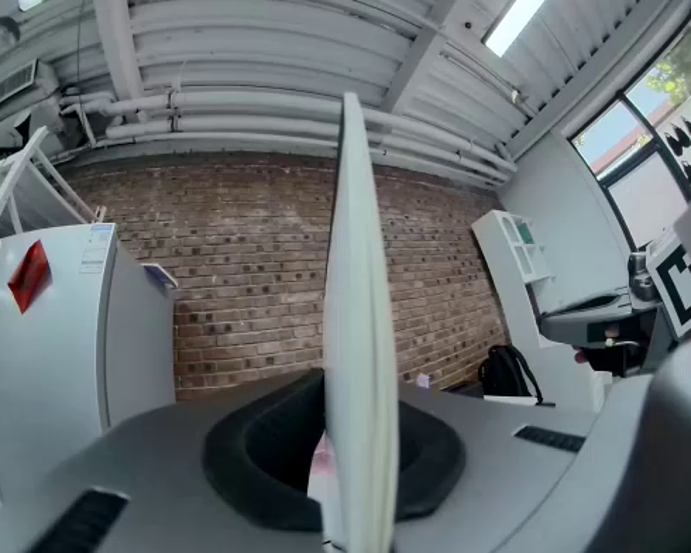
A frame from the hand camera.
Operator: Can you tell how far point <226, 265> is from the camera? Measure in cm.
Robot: 98.6
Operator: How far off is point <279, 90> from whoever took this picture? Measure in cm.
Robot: 120.2
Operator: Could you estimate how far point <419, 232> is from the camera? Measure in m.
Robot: 1.598
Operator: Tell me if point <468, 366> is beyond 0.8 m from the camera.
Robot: yes
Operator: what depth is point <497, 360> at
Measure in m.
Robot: 1.131
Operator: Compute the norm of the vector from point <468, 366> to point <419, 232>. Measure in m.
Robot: 1.037
